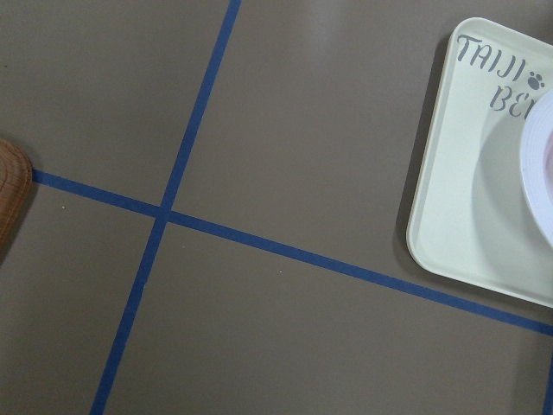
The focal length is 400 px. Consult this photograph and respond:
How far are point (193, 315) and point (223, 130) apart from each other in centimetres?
16.4

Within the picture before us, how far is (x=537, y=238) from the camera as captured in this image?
1.312 ft

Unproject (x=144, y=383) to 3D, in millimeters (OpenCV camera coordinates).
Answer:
(-108, 142, 328)

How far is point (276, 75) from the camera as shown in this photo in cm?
38.1

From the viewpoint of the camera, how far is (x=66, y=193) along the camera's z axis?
13.28 inches

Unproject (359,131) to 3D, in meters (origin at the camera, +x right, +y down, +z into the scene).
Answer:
(0.079, -0.075, 0.386)

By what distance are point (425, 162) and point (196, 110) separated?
0.725 ft

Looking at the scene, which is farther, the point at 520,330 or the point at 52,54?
the point at 520,330

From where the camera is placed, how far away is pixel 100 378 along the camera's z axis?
1.059 feet

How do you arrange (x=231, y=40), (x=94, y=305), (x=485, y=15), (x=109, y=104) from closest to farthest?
(x=94, y=305) < (x=109, y=104) < (x=231, y=40) < (x=485, y=15)

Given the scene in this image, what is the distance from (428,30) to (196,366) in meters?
0.39

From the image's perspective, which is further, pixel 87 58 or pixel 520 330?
pixel 520 330

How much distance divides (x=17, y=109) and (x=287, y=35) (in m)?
0.25

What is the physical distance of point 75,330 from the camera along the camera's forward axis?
32.5 cm

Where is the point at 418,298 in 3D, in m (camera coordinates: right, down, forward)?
(0.132, 0.083, 0.374)

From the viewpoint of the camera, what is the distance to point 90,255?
0.33 metres

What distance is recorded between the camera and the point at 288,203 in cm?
36.6

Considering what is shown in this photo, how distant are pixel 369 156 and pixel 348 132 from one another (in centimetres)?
3.0

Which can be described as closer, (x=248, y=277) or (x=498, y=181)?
(x=248, y=277)

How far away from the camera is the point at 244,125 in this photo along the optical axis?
0.37 meters

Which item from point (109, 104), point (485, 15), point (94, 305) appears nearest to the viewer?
point (94, 305)

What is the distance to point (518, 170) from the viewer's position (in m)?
0.41

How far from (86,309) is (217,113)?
0.659 feet
